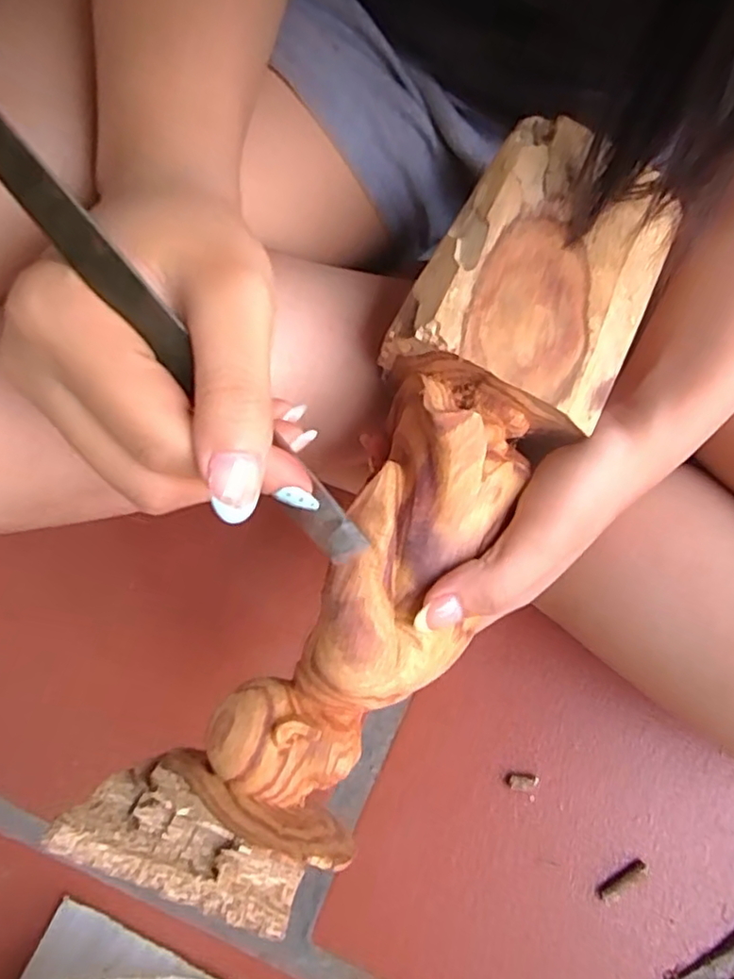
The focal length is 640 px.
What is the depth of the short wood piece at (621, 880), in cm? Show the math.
Edge pixels: (597, 899), (646, 863)
Actual size ≈ 3.4 cm
Size in the image = √((646 - 597)² + (899 - 863)²) = 61 px
Depth = focal length · actual size / size in the image = 640 · 3.4 / 61 = 35.7 cm
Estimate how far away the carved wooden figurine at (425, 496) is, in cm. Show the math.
Edge pixels: (633, 199), (170, 902)
Actual size ≈ 31.0 cm
Size in the image = √((633 - 170)² + (902 - 199)²) = 842 px
Depth = focal length · actual size / size in the image = 640 · 31.0 / 842 = 23.6 cm
